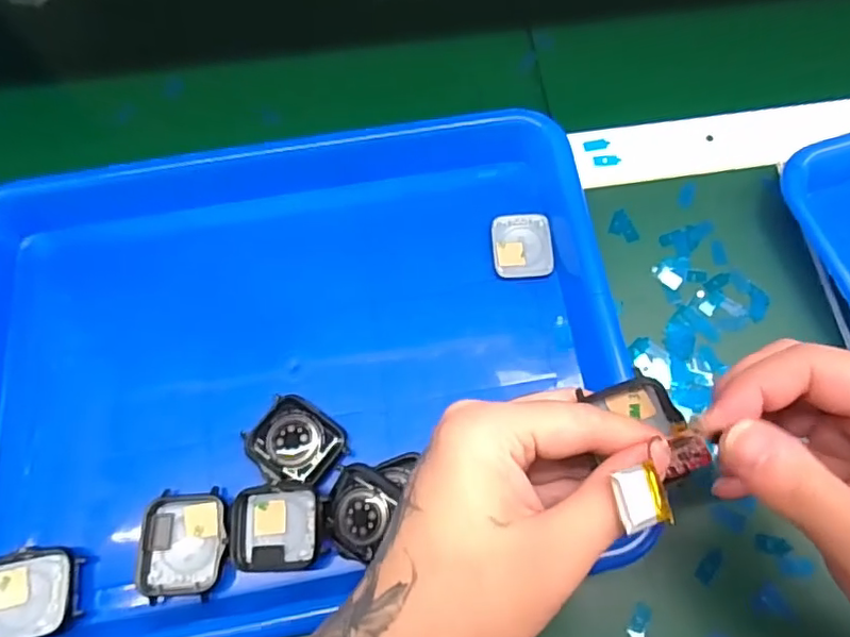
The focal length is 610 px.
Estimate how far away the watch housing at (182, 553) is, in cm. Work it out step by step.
Edges: (167, 490), (167, 598)
True span: about 5.0 cm
Span in the image = 598 - 490 = 108 px
Distance = focal length * true span / span in the image = 610 * 5.0 / 108 = 28.2 cm
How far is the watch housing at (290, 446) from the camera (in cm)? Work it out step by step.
Edges: (327, 415), (267, 479)
True span: about 4.3 cm
Span in the image = sqrt((327 - 267)^2 + (479 - 415)^2) = 88 px
Distance = focal length * true span / span in the image = 610 * 4.3 / 88 = 29.8 cm
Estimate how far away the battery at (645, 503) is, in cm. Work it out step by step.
Edges: (628, 468), (648, 529)
True span: about 2.1 cm
Span in the image = sqrt((648 - 628)^2 + (529 - 468)^2) = 64 px
Distance = focal length * true span / span in the image = 610 * 2.1 / 64 = 20.0 cm
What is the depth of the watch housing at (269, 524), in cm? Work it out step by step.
Edges: (231, 529), (318, 529)
True span: about 4.0 cm
Span in the image = 318 - 231 = 87 px
Distance = focal length * true span / span in the image = 610 * 4.0 / 87 = 28.0 cm
